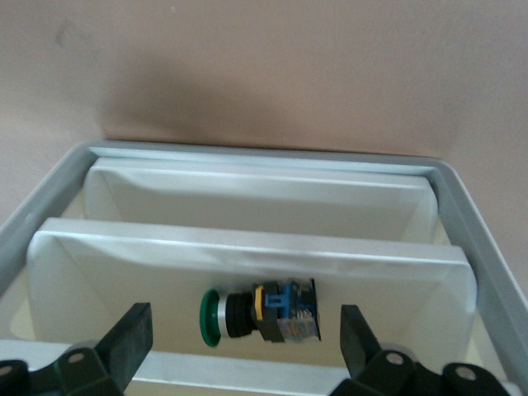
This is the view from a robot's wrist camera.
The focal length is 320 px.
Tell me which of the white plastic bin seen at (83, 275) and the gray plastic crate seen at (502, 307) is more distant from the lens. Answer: the white plastic bin
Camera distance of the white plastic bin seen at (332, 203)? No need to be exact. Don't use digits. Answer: twenty-four centimetres
